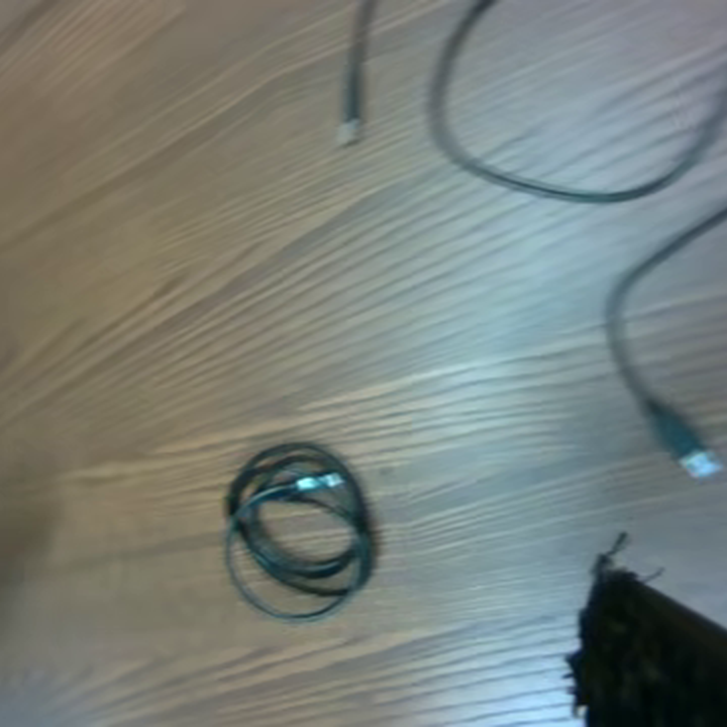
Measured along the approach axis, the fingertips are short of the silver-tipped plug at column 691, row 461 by 22.9 cm.
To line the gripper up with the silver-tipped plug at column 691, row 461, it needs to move 22.3 cm right.
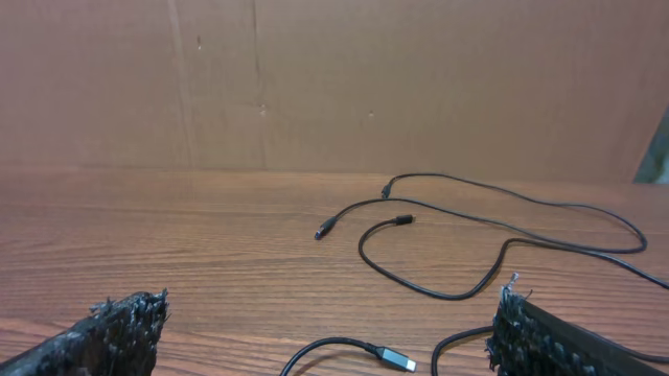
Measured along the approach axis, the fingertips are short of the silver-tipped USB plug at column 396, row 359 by 12.2 cm.
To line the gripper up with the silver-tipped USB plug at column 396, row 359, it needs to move 5.3 cm right.
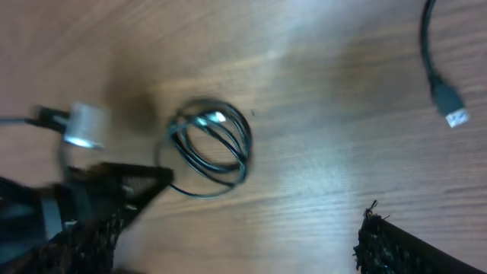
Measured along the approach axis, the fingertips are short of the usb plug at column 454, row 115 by 12.4 cm.
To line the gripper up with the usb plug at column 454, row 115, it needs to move 17.9 cm right.
